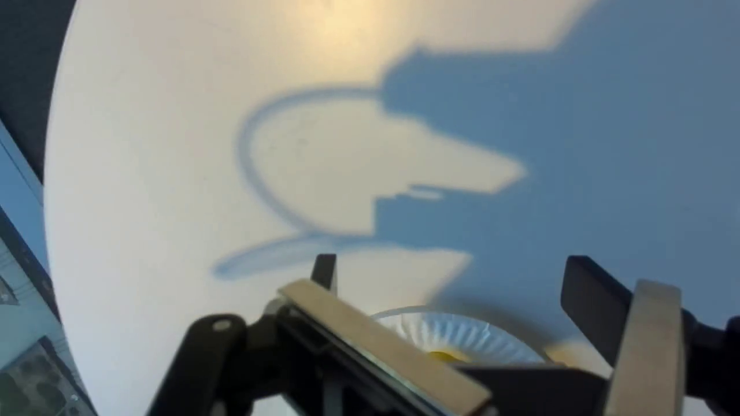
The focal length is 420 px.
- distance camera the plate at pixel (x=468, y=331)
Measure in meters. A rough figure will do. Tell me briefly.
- In camera coordinates, the plate at pixel (x=468, y=331) has a depth of 0.31 m.
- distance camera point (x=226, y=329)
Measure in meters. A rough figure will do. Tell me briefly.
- In camera coordinates, point (x=226, y=329) has a depth of 0.10 m.
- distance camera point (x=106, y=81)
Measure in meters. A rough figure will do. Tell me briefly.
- In camera coordinates, point (x=106, y=81) has a depth of 0.27 m.
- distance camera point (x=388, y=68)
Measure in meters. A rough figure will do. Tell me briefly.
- In camera coordinates, point (x=388, y=68) has a depth of 0.25 m.
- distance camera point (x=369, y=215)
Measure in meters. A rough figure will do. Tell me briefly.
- In camera coordinates, point (x=369, y=215) has a depth of 0.29 m.
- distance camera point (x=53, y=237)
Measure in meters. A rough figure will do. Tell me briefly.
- In camera coordinates, point (x=53, y=237) has a depth of 0.32 m.
